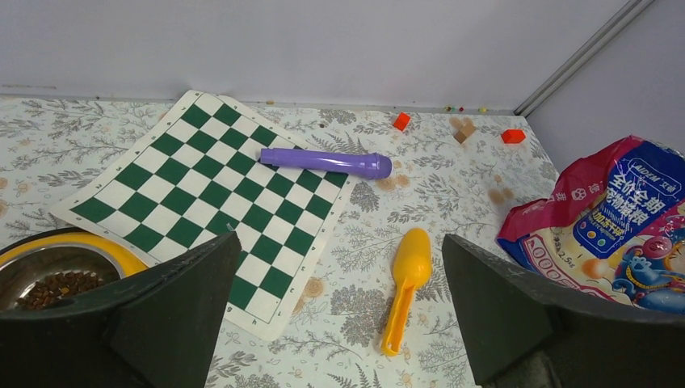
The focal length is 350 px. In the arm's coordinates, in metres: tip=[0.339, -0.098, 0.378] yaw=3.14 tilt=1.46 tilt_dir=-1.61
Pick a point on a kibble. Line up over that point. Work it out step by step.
Kibble: at (65, 284)
Going straight down, the gripper lands at: (250, 362)
Gap right in the picture ≈ -0.226 m
Gap up in the picture ≈ 0.071 m
Picture right, in the arm's axes = (cos(yaw), sin(yaw)) = (cos(3.14), sin(3.14)) = (-1.000, 0.002)
Picture up, in the arm's axes = (-sin(yaw), cos(yaw)) = (-0.002, -1.000)
Move = gap right · picture right + gap up · picture up = -0.226 · (-1.000, 0.002) + 0.071 · (-0.002, -1.000) = (0.226, -0.071) m
New position = tip + move = (0.339, -0.098) + (0.226, -0.071) = (0.565, -0.169) m
Distance to move = √(0.226² + (-0.071)²) = 0.237 m
Lined up to begin with (within 0.02 m)? 0.237 ≥ 0.02, so no
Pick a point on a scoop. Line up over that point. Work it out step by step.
Scoop: at (412, 268)
Going straight down, the gripper lands at: (250, 362)
Gap right in the picture ≈ 0.225 m
Gap up in the picture ≈ 0.140 m
Picture right, in the arm's axes = (cos(yaw), sin(yaw)) = (cos(3.14), sin(3.14)) = (-1.000, 0.002)
Picture up, in the arm's axes = (-sin(yaw), cos(yaw)) = (-0.002, -1.000)
Move = gap right · picture right + gap up · picture up = 0.225 · (-1.000, 0.002) + 0.140 · (-0.002, -1.000) = (-0.225, -0.140) m
New position = tip + move = (0.339, -0.098) + (-0.225, -0.140) = (0.114, -0.238) m
Distance to move = √((-0.225)² + (-0.140)²) = 0.265 m
Lined up to begin with (within 0.02 m)? 0.265 ≥ 0.02, so no
